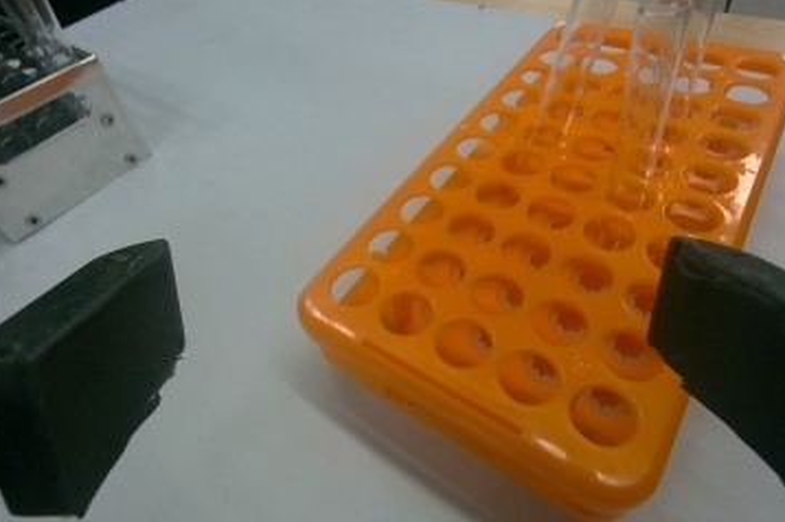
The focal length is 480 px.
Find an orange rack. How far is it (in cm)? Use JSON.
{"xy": [476, 305], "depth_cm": 16.3}
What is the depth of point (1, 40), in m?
0.31
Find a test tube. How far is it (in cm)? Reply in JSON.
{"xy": [641, 150], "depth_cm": 17.3}
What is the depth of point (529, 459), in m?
0.13
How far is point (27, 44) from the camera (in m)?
0.29
